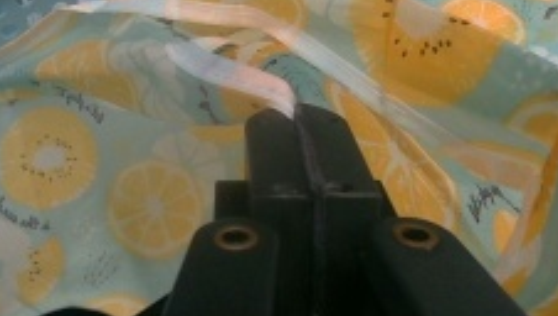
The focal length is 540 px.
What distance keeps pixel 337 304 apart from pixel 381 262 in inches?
0.65

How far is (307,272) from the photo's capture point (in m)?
0.09

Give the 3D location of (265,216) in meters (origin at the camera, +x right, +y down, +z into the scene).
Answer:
(-0.002, 0.009, 0.082)

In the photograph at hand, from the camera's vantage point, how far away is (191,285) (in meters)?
0.06

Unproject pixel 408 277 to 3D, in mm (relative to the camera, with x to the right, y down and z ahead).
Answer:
(15, 14, 67)

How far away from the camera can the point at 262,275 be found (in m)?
0.07

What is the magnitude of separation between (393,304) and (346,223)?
1.7 cm

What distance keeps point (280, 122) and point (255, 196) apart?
0.04 metres

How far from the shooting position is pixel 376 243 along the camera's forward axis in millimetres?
75

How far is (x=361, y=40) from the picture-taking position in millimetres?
169

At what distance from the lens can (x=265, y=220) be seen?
82 mm

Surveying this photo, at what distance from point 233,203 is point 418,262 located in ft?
0.11

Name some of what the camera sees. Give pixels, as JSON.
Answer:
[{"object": "lemon-print apron", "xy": [92, 171]}]

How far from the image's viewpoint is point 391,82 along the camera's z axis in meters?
0.18

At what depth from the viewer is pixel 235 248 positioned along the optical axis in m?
0.07
